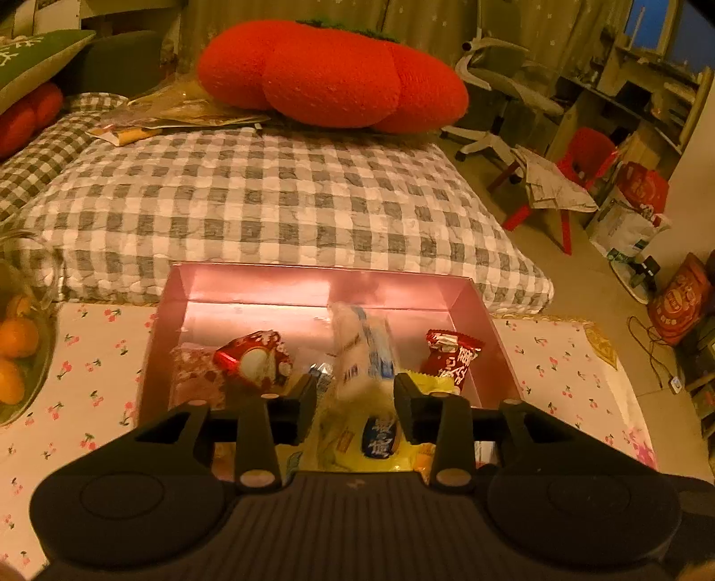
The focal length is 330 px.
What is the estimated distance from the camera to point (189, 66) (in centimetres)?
130.3

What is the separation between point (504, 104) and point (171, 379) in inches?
74.23

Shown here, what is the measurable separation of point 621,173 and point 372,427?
171.8 centimetres

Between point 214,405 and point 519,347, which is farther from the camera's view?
point 519,347

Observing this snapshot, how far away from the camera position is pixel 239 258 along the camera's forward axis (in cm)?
25.2

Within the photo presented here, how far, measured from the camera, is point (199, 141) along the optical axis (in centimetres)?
30.5

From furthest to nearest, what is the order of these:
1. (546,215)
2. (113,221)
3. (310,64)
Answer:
(546,215)
(310,64)
(113,221)

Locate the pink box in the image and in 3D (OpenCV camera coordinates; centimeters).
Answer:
(465, 300), at (10.1, -0.3, 29.1)

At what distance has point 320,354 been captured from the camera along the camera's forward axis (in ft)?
0.82

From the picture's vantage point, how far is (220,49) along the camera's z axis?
0.882 ft

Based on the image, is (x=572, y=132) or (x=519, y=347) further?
(x=572, y=132)

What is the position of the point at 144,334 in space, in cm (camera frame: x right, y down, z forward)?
(-17.1, 2.5, 23.1)

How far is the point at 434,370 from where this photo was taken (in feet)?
0.79

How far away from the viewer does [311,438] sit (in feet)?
0.60

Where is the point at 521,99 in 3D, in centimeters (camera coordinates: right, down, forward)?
(75.4, -91.7, 114.8)

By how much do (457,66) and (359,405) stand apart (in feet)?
5.60

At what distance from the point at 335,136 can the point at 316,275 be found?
208mm

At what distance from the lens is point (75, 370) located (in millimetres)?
193
